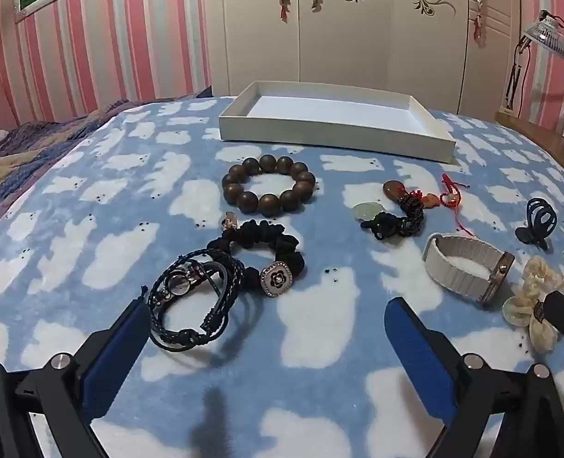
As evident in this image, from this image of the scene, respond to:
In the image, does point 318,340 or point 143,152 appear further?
point 143,152

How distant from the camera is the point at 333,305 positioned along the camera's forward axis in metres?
0.183

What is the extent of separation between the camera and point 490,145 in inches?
16.50

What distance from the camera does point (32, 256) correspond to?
199mm

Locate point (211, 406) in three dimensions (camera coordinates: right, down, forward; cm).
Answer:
(-3.7, 9.6, 12.9)

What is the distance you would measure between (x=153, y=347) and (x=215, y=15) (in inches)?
50.63

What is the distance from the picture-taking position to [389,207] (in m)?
0.266

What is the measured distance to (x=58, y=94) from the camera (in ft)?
5.268

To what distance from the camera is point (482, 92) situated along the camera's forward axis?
3.514 ft

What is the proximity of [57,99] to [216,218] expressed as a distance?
2.496m

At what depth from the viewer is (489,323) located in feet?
0.535

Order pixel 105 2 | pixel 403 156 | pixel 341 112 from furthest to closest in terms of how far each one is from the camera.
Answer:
pixel 105 2, pixel 341 112, pixel 403 156

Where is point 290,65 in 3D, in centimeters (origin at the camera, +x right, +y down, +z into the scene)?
(4.5, -71.6, 110.4)

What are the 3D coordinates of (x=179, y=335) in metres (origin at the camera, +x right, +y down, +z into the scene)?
(-0.057, 0.060, 0.145)

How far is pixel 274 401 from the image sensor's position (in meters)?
0.133

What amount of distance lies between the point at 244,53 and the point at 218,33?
151 millimetres

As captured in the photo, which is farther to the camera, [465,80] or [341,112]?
[465,80]

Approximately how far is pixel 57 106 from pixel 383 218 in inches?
103.71

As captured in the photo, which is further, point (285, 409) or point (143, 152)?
point (143, 152)

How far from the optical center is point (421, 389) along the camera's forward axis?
7.5 cm

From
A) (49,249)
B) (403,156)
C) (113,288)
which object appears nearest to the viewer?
(113,288)

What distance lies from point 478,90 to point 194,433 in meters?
1.630

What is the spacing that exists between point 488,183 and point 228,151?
1.189 feet
